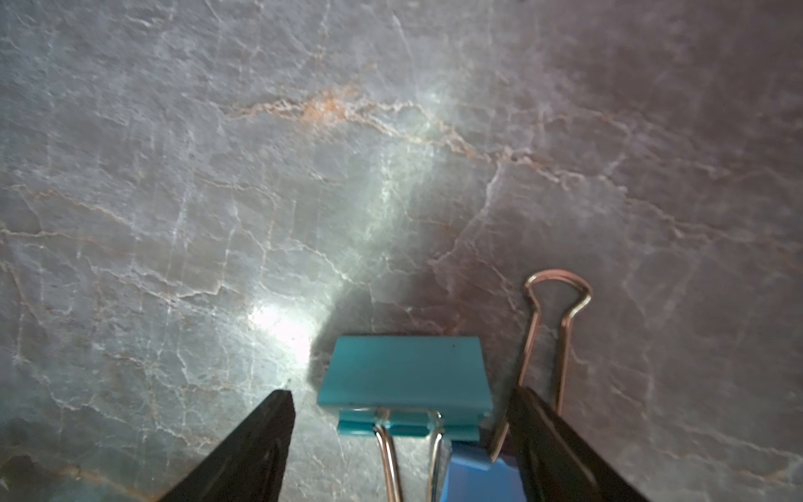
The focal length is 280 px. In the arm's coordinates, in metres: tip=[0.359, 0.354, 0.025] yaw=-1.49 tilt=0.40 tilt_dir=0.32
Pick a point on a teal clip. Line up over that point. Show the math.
Teal clip: at (403, 374)
Spot straight below the gripper: (398, 407)
Error right in the image ≈ 0.002 m
Error up in the image ≈ 0.014 m
Image right, in the arm's axes = (cos(yaw), sin(yaw)) = (cos(-1.49), sin(-1.49)) = (0.081, -0.997)
Image up, in the arm's axes = (-sin(yaw), cos(yaw)) = (0.997, 0.081)
Move = error right * image right + error up * image up = 0.002 * (0.081, -0.997) + 0.014 * (0.997, 0.081) = (0.014, -0.001) m
Goal = tip + move = (0.359, 0.354) + (0.014, -0.001) = (0.373, 0.353) m
Length of the move = sqrt(0.014^2 + (-0.001)^2) = 0.014 m
Lined up already (within 0.02 m)? 0.014 < 0.02, so yes
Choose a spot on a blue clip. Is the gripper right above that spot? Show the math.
Blue clip: at (471, 476)
Spot straight below the gripper: (398, 407)
Error right in the image ≈ 0.026 m
Error up in the image ≈ -0.027 m
Image right, in the arm's axes = (cos(yaw), sin(yaw)) = (cos(-1.49), sin(-1.49)) = (0.081, -0.997)
Image up, in the arm's axes = (-sin(yaw), cos(yaw)) = (0.997, 0.081)
Move = error right * image right + error up * image up = 0.026 * (0.081, -0.997) + (-0.027) * (0.997, 0.081) = (-0.025, -0.028) m
Goal = tip + move = (0.359, 0.354) + (-0.025, -0.028) = (0.334, 0.326) m
Length of the move = sqrt((-0.025)^2 + (-0.028)^2) = 0.038 m
Lined up (within 0.02 m)? 0.038 >= 0.02, so no
